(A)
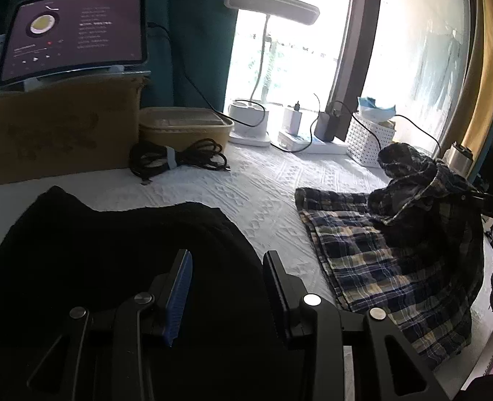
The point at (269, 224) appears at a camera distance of 27.2cm.
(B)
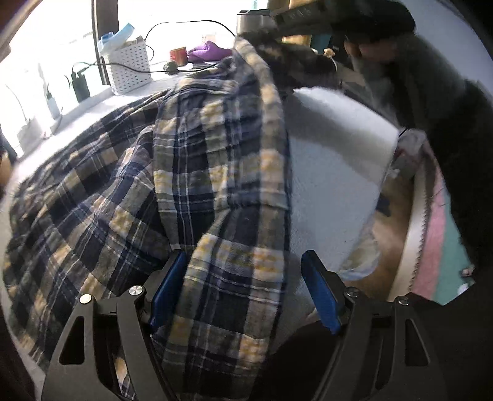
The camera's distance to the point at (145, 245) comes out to 11.8cm.
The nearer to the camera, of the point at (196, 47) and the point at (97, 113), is the point at (97, 113).
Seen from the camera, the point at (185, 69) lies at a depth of 39.0cm.
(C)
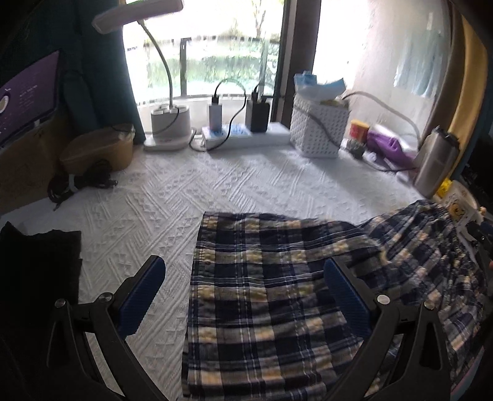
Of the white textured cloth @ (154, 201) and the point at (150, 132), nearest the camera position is the white textured cloth @ (154, 201).
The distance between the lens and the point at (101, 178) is 26.8cm.
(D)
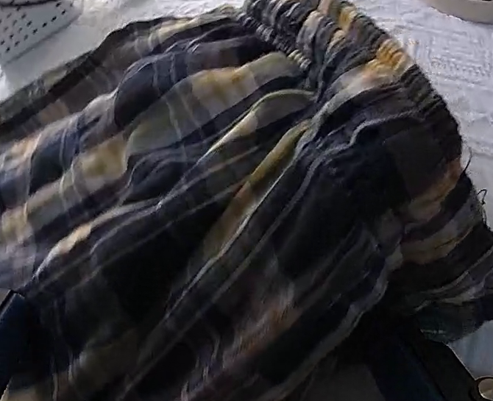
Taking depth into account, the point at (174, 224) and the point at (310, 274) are 3.6cm apart.
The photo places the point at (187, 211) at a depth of 10.4cm.
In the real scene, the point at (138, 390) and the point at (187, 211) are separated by 4.4cm, point to point.
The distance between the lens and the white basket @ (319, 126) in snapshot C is 32.7cm.
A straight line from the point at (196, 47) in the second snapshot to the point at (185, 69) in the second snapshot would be 9.3cm long.
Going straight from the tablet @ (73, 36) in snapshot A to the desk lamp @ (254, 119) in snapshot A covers 40.1cm.
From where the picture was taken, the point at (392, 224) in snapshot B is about 91.8cm away.
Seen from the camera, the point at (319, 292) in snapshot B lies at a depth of 7.8cm.
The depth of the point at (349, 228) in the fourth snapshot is 8.3cm.
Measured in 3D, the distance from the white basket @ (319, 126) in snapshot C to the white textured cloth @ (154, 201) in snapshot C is 32.1cm.
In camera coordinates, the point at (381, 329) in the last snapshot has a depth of 9.9cm.
